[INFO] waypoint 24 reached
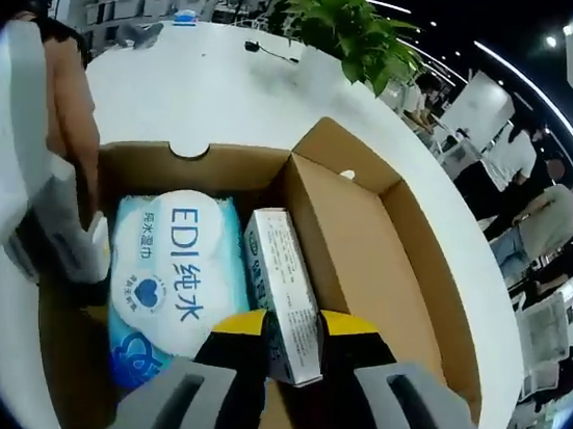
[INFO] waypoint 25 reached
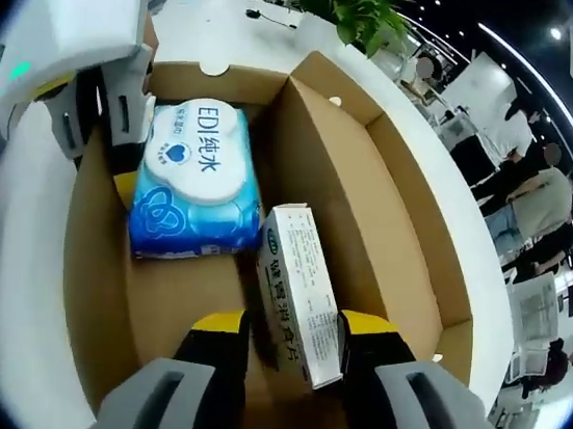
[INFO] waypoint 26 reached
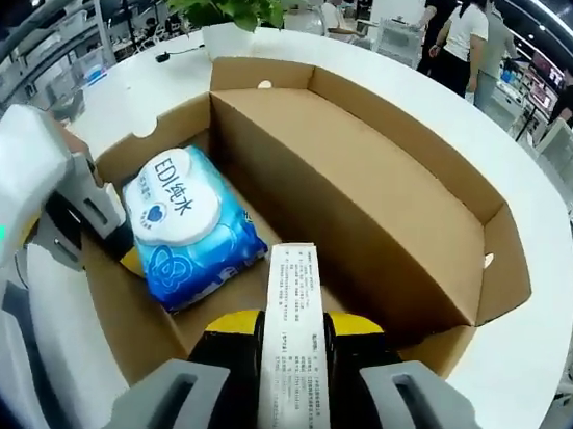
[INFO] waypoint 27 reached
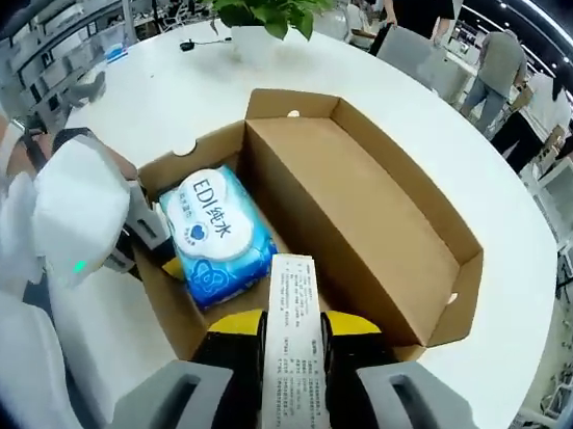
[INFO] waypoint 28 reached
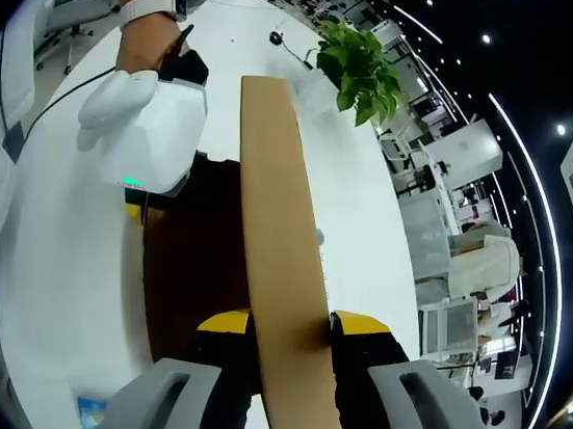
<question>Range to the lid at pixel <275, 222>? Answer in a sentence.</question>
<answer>In this image, the depth of the lid at pixel <275, 222> is roughly 11.5 centimeters.</answer>
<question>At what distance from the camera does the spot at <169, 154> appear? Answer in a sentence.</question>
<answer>The camera sees the spot at <169, 154> at a depth of 11.4 centimeters.</answer>
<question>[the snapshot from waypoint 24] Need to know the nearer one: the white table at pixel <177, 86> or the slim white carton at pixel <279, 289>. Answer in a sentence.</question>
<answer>Weighing the white table at pixel <177, 86> against the slim white carton at pixel <279, 289> for camera distance, the nearer is the slim white carton.</answer>
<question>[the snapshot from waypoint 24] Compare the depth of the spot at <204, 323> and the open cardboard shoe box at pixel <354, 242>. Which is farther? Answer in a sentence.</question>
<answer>Of the spot at <204, 323> and the open cardboard shoe box at pixel <354, 242>, the camera is farther from the open cardboard shoe box at pixel <354, 242>.</answer>
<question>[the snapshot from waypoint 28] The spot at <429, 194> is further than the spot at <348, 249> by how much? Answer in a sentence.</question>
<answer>The spot at <429, 194> is more remote from the camera than the spot at <348, 249> by 53.0 centimeters.</answer>
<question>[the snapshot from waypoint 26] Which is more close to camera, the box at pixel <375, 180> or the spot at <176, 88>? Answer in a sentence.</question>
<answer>Depth-wise, of the box at pixel <375, 180> and the spot at <176, 88>, the nearer is the box at pixel <375, 180>.</answer>
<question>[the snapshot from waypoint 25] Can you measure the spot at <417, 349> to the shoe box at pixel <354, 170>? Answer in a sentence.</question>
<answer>A string stretched from the spot at <417, 349> to the shoe box at pixel <354, 170> would measure 14.8 centimeters.</answer>
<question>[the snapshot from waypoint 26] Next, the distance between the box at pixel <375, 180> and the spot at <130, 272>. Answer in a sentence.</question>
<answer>Taking depth into account, the box at pixel <375, 180> and the spot at <130, 272> are 20.9 centimeters apart.</answer>
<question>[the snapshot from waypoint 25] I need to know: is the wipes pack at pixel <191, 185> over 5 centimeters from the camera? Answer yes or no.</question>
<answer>Yes.</answer>
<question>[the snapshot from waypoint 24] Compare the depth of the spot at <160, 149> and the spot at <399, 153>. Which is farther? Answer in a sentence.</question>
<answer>Of the spot at <160, 149> and the spot at <399, 153>, the one sitting further away is the spot at <399, 153>.</answer>
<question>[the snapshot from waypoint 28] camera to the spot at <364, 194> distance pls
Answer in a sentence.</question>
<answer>Measured from the camera, the spot at <364, 194> is 69.1 centimeters away.</answer>
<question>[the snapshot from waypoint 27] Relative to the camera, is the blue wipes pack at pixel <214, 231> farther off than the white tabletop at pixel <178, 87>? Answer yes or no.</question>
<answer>No.</answer>
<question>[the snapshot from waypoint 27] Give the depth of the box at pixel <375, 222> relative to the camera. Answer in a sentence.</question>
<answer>The distance from the camera to the box at pixel <375, 222> is 19.5 centimeters.</answer>
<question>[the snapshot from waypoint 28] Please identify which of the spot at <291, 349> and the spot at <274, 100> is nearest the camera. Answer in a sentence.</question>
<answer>In the comparison between the spot at <291, 349> and the spot at <274, 100>, the closer to the camera is the spot at <291, 349>.</answer>
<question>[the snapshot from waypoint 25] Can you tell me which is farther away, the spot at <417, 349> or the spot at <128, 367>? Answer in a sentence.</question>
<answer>Measured from the camera, the farther of the spot at <417, 349> and the spot at <128, 367> is the spot at <417, 349>.</answer>
